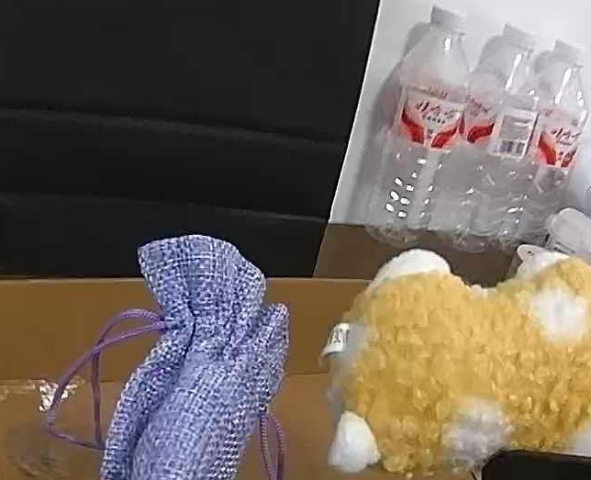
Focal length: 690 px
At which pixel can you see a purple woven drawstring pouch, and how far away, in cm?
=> column 200, row 385, 15 centimetres
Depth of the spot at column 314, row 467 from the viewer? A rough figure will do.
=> 37 centimetres or so.
